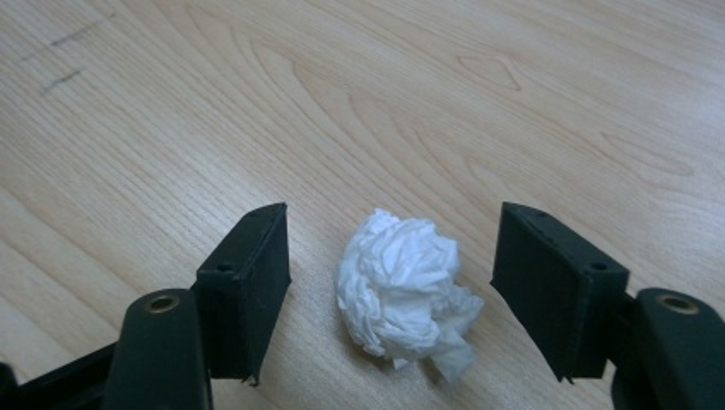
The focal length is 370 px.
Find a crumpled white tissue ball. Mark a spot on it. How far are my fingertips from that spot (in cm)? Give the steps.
Where the fingertips would meet: pixel (390, 233), depth ≈ 11.2 cm
Crumpled white tissue ball: pixel (402, 291), depth ≈ 8.5 cm
Ahead = object depth − fingertip depth = 8.5 − 11.2 = -2.7 cm
Right of the fingertips ≈ 0.1 cm
Down from the fingertips ≈ 1.1 cm
Straight-line distance = √(ahead² + right² + down²) = √((-2.7)² + 0.1² + 1.1²) = 2.9 cm
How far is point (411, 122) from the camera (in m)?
0.147
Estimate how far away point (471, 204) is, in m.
0.131
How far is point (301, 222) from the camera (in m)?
0.123
